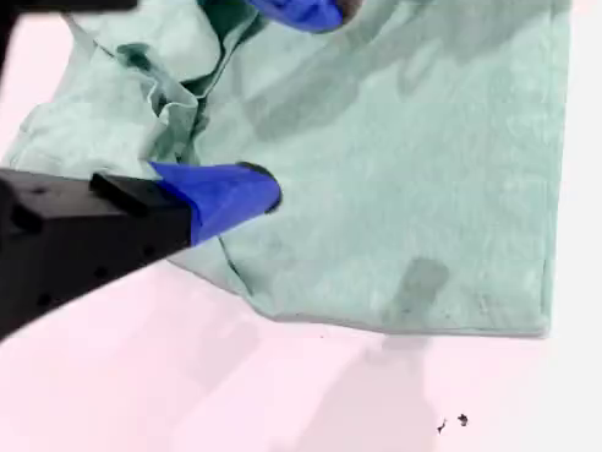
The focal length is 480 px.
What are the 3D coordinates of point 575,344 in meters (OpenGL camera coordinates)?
(0.070, -0.030, -0.121)

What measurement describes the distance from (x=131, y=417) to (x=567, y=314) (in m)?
0.171

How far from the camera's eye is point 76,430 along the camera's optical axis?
0.724ft

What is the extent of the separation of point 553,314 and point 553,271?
1.1 cm

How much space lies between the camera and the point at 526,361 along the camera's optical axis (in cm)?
12.7

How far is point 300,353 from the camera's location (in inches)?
6.44

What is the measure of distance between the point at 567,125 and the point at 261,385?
12.7cm

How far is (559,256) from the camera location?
126mm

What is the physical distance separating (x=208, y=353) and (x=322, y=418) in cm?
5.5

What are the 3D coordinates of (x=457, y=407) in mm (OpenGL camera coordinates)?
(43, -50, -133)

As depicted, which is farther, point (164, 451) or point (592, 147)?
point (164, 451)

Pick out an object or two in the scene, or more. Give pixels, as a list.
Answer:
- wrinkled cloth (403, 173)

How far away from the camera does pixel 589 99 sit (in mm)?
130

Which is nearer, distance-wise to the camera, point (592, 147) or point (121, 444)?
point (592, 147)

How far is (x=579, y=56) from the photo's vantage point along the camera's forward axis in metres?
0.132

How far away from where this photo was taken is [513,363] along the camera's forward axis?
0.421 feet

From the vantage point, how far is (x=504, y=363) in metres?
0.130
